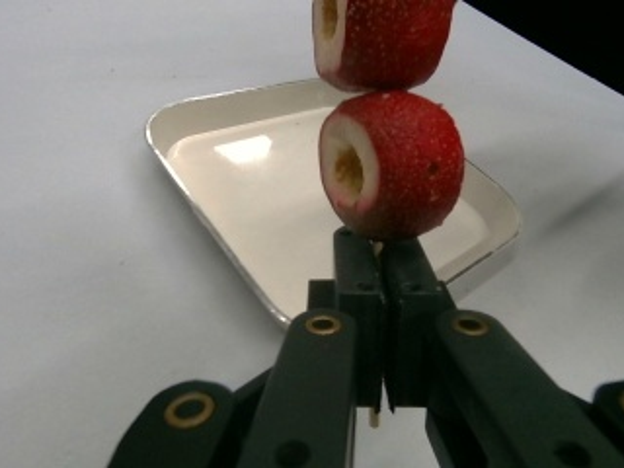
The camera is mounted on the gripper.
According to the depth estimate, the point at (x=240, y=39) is 31.7 centimetres from the camera.
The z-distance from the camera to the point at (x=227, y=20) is 33.4 centimetres.
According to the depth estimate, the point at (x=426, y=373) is 7.6 centimetres from the camera.
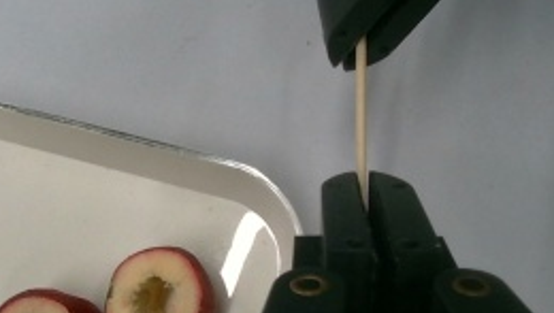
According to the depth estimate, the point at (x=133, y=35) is 18.1 centimetres from the camera.
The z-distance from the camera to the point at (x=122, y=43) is 18.0 centimetres.
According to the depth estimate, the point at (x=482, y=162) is 15.0 centimetres from the camera.
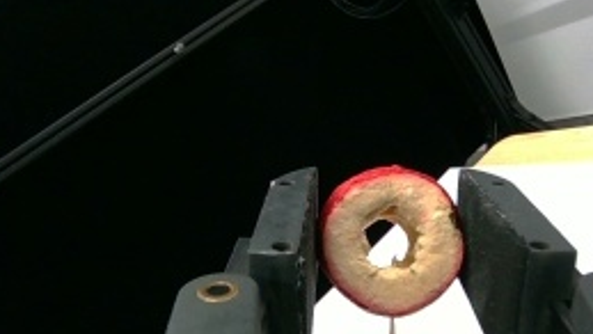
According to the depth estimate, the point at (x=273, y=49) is 141.2 centimetres from the camera.
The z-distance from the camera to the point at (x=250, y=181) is 138.0 centimetres.
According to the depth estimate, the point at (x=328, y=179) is 146.4 centimetres from the camera.
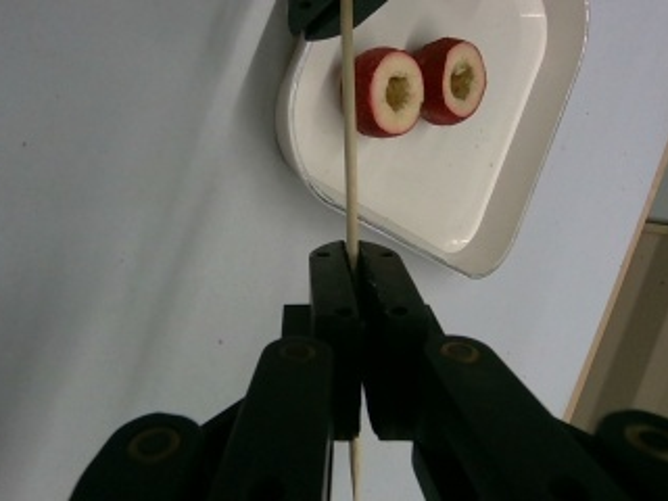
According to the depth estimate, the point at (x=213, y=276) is 14.5 centimetres from the camera.
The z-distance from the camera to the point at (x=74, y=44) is 10.6 centimetres.
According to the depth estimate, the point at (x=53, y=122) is 10.6 centimetres from the camera.
